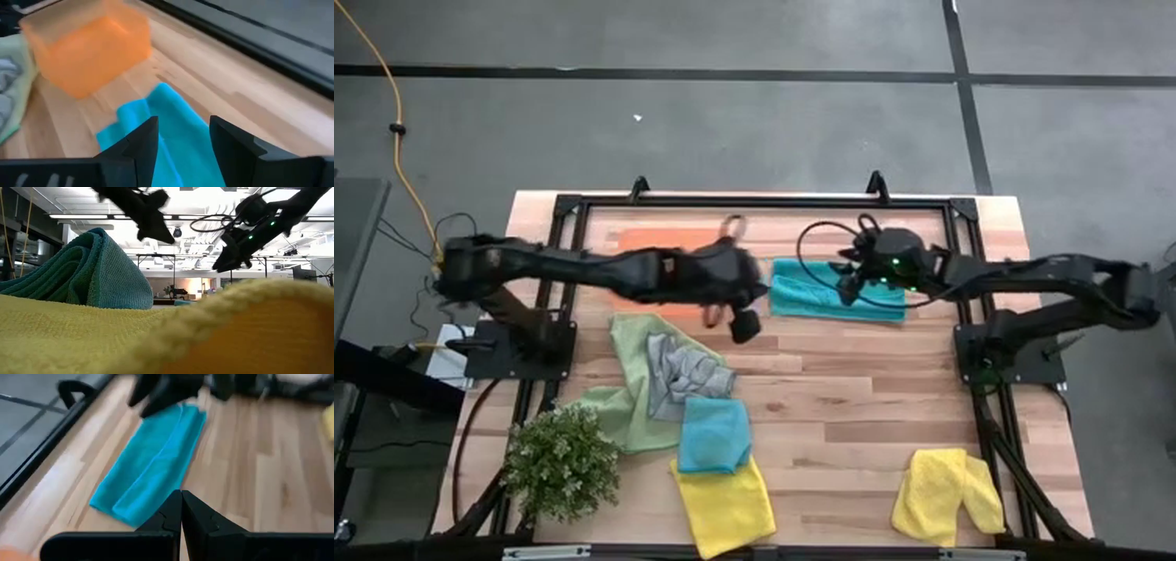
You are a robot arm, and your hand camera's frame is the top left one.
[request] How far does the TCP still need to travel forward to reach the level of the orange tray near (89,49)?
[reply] 29.0 cm.
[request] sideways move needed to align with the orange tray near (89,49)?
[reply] Left 19.3 cm.
